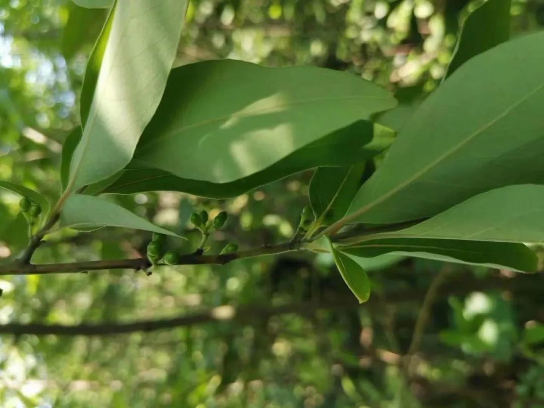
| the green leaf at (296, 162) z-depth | 24 cm |
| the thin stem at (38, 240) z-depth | 24 cm |
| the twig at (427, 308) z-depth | 55 cm |
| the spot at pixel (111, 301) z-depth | 70 cm |
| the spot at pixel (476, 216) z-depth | 22 cm |
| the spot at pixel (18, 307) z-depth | 67 cm |
